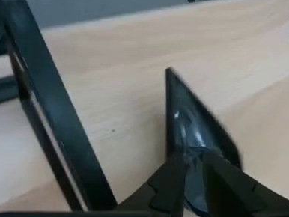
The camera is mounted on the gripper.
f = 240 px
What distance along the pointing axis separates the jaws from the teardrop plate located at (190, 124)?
Roughly 1.3 inches ahead of the tips.
